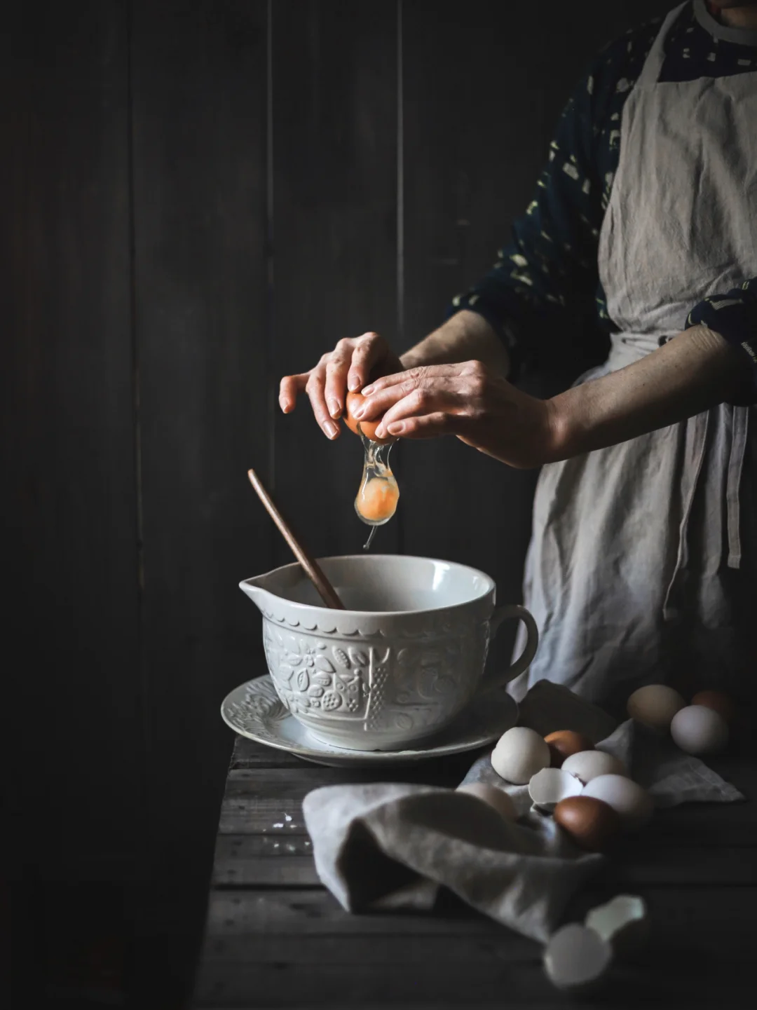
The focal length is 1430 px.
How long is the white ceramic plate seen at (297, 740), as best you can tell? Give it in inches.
Maybe 9.7in.
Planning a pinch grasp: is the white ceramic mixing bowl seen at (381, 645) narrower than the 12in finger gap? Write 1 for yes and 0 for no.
1
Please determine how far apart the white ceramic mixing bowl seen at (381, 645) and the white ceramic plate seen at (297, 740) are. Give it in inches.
Looks like 5.0in.
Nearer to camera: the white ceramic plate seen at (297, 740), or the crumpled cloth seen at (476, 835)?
The crumpled cloth is in front.
